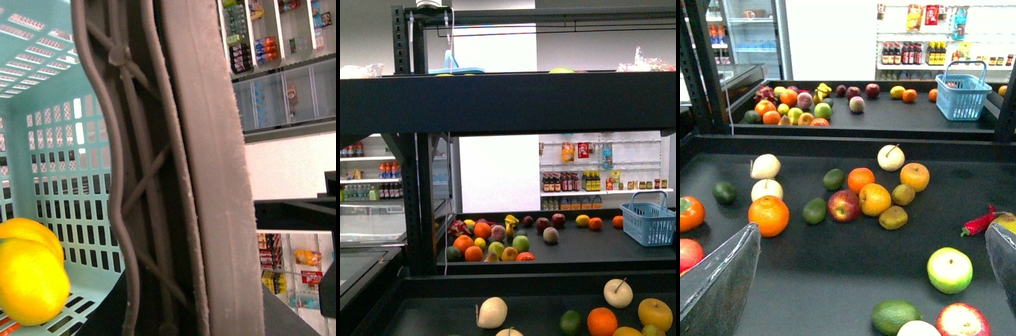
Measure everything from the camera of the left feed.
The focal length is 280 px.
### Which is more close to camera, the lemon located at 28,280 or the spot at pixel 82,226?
the lemon located at 28,280

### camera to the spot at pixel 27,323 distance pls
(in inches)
approximately 9 inches

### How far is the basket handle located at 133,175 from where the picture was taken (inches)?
approximately 3 inches

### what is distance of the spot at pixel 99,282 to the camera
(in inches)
approximately 12 inches

